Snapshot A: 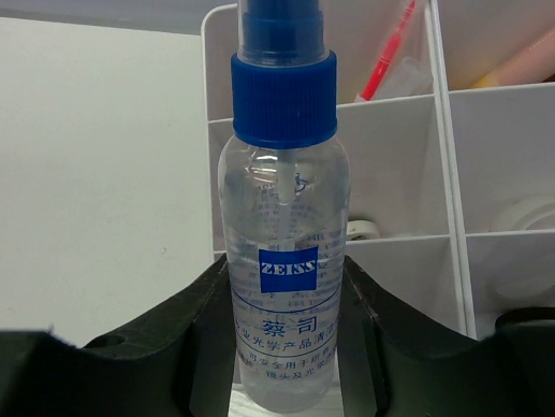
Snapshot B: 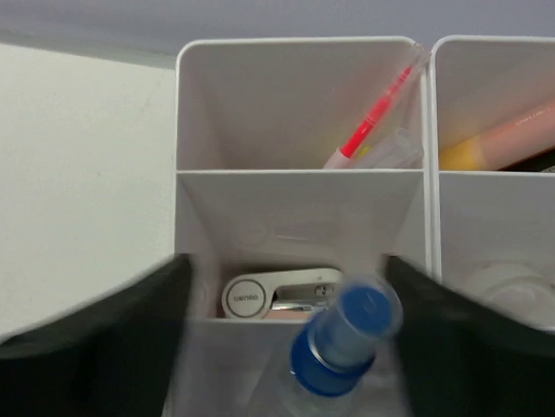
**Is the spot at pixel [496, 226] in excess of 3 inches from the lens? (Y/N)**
Y

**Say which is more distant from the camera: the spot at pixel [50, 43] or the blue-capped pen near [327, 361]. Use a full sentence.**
Given the spot at pixel [50, 43] and the blue-capped pen near [327, 361], the farther one from the lens is the spot at pixel [50, 43].

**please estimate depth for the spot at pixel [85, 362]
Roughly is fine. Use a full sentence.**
Along the camera's viewing axis, the spot at pixel [85, 362] is 3 inches out.

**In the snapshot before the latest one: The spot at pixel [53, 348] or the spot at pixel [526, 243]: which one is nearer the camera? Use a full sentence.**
Of the spot at pixel [53, 348] and the spot at pixel [526, 243], the lower depth value goes to the spot at pixel [53, 348].

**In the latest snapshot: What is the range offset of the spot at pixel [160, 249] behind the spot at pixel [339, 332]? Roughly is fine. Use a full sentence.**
With the spot at pixel [339, 332] set to zero depth, the spot at pixel [160, 249] sits at 6 inches.

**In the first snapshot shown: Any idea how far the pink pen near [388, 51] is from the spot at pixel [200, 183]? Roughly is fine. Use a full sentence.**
The pink pen near [388, 51] and the spot at pixel [200, 183] sit about 7 inches from each other.

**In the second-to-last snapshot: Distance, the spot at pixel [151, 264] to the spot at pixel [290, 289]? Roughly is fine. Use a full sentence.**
The 3D distance between the spot at pixel [151, 264] and the spot at pixel [290, 289] comes to 8 inches.

